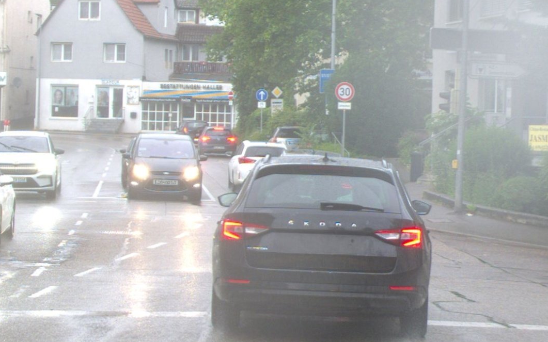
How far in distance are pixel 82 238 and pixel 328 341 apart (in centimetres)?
1520

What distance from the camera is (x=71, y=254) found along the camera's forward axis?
80.4 ft

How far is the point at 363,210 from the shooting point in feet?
43.6

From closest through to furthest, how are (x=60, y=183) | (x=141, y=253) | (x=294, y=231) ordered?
1. (x=294, y=231)
2. (x=141, y=253)
3. (x=60, y=183)

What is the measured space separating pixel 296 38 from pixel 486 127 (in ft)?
76.0

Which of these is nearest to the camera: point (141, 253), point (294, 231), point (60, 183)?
point (294, 231)

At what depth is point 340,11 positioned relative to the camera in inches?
2705

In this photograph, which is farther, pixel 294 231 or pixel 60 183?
pixel 60 183

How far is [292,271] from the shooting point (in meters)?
13.3

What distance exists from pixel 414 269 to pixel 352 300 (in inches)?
20.9

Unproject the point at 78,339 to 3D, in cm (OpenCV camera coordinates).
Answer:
(-153, 131, 1388)

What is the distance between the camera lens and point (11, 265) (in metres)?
22.2

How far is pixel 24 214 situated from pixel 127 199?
14.4 m

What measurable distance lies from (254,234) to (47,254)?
37.2ft

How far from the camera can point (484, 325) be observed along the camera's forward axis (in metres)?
16.2

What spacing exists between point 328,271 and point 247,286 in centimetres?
63

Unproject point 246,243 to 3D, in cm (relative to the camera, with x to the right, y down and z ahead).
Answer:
(-21, 55, 1344)

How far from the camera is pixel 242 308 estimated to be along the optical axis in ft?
43.8

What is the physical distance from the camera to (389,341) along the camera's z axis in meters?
13.4

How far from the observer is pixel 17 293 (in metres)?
18.3

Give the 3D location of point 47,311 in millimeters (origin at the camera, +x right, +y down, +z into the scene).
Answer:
(-2075, 1279, 16260)
